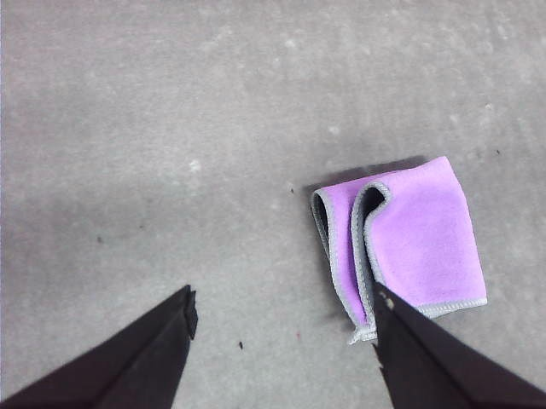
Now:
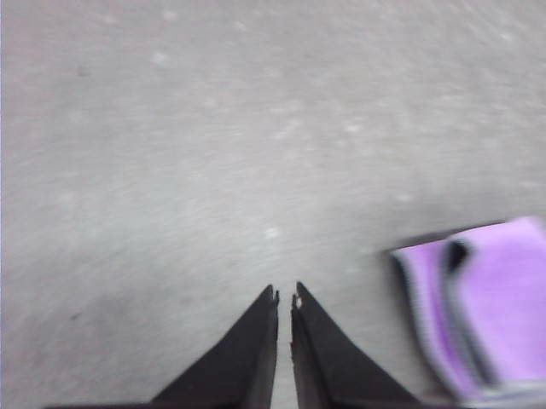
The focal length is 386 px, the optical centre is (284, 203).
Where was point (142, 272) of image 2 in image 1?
[50, 207]
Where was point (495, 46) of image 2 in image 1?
out of view
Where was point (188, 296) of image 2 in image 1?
[104, 234]
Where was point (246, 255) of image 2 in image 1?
[167, 189]
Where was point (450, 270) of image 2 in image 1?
[368, 209]
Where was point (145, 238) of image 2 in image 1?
[50, 168]
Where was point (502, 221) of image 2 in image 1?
[424, 159]
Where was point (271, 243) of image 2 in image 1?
[194, 176]
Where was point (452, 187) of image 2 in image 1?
[384, 120]
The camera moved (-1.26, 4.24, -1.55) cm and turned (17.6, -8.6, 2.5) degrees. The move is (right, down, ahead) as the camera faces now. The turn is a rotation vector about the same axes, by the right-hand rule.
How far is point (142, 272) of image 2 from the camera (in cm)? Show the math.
In image 1: (50, 207)
Lens distortion: small
Corrected for the turn = (50, 207) rotated by (-17.6, 8.6, -2.5) degrees = (116, 334)
Parallax in y = 334 - 272 = 62 px
Pixels from centre = 334 - 203 = 131 px
Depth = (focal length * move down - pixels from centre * move ahead) / parallax = (386 * 4.24 - 131 * (-1.55)) / 62 = (1636.64 - (-203.05)) / 62 = 1839.69 / 62 = 29.7 cm
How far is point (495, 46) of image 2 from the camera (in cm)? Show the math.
In image 1: out of view, so can't triangulate
Estimated depth ~ 49.4 cm
